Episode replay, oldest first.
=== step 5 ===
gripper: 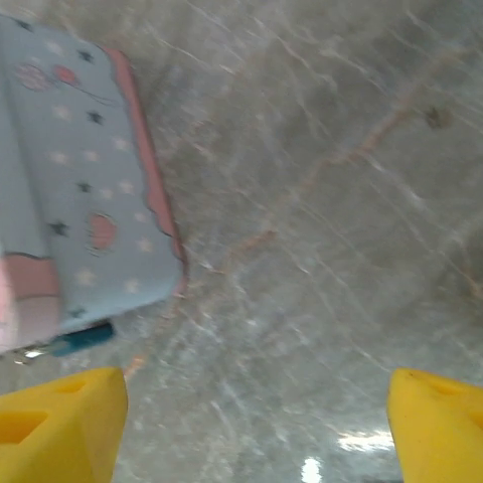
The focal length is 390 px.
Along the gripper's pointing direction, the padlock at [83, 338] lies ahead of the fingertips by 9.3 cm.
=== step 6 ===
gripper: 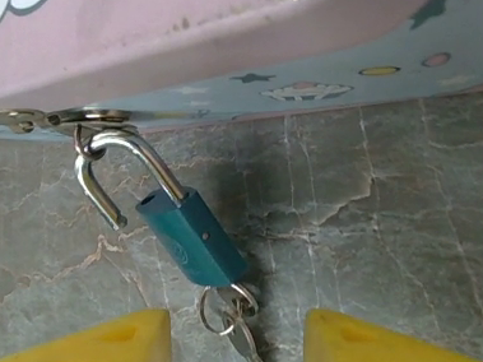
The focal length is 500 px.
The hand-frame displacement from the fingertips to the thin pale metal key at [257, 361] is 0.5 cm to the right, 3.8 cm down and 2.6 cm forward.
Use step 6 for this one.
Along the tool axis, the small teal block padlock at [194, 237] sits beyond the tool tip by 2.7 cm.
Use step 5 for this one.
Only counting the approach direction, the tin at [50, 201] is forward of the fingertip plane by 6.1 cm.
